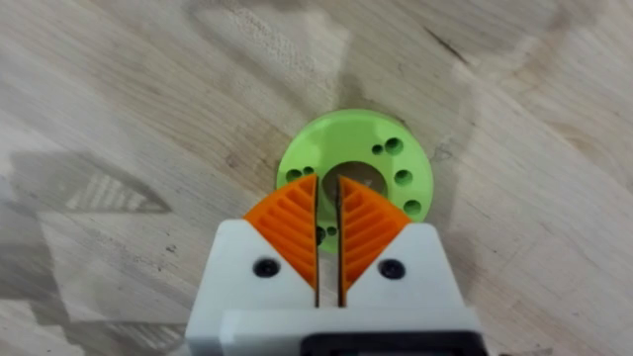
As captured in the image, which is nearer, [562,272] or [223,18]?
[223,18]

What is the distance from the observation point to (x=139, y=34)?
0.197m

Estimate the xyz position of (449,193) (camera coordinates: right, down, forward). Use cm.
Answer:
(7.9, 1.3, 22.2)

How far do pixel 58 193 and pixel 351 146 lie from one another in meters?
0.195

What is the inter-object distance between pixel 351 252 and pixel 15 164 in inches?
8.98

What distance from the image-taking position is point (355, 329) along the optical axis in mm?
104

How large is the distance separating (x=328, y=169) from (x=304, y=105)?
40mm

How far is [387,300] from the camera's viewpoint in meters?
0.122

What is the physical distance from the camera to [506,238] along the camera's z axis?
23.2 centimetres

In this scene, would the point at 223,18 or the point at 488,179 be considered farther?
the point at 488,179

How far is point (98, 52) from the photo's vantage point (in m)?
0.202

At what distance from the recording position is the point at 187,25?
19.4 centimetres

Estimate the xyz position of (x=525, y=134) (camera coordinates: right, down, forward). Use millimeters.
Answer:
(117, -22, 206)

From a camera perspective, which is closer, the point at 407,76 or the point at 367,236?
the point at 367,236

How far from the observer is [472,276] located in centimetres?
24.5

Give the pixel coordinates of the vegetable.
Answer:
(353,176)

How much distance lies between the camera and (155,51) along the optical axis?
200mm

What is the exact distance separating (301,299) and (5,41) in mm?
222
